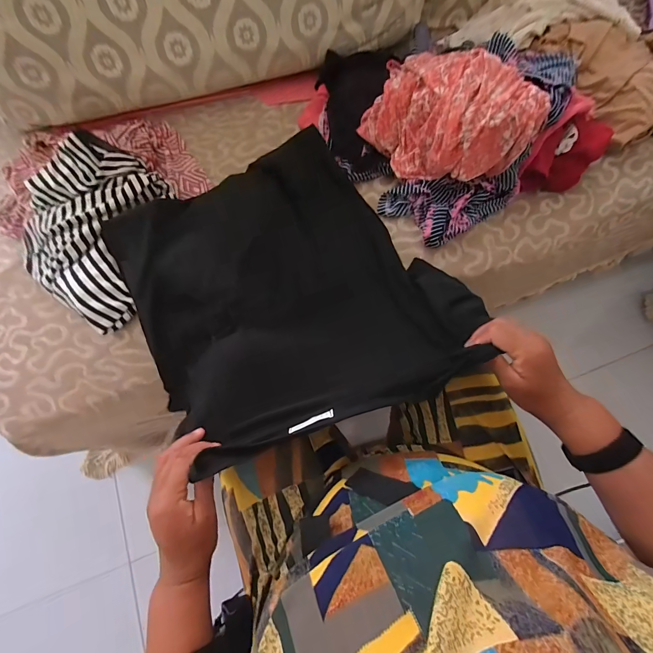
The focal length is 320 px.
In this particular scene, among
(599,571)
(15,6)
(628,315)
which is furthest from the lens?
(628,315)

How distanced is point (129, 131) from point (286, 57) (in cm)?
31.8

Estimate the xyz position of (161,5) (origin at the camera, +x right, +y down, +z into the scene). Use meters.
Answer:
(-0.260, -0.505, 0.510)

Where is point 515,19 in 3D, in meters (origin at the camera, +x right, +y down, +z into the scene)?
(0.349, -0.566, 0.599)

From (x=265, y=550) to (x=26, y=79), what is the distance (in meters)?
0.804

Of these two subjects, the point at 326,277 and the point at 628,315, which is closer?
the point at 326,277

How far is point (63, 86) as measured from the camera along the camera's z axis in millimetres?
547

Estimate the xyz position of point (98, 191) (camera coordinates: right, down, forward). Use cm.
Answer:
(-36.1, -21.3, 51.3)

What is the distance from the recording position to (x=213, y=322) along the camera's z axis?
1.606 ft

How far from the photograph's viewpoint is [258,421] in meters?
0.431

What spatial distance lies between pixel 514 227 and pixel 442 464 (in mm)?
423

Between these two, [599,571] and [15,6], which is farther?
[15,6]

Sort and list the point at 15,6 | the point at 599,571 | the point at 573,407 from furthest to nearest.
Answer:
1. the point at 15,6
2. the point at 573,407
3. the point at 599,571

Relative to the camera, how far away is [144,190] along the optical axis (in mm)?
519

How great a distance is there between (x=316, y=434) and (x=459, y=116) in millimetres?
517

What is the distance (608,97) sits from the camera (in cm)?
54.8

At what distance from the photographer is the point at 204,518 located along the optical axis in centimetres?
33.9

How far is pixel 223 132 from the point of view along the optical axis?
629 millimetres

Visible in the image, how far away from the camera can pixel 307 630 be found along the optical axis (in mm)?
236

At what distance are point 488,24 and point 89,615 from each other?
2446 mm

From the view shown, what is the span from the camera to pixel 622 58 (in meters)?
0.560

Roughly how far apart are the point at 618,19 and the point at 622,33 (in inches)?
0.96

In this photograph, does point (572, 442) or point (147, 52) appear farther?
point (147, 52)
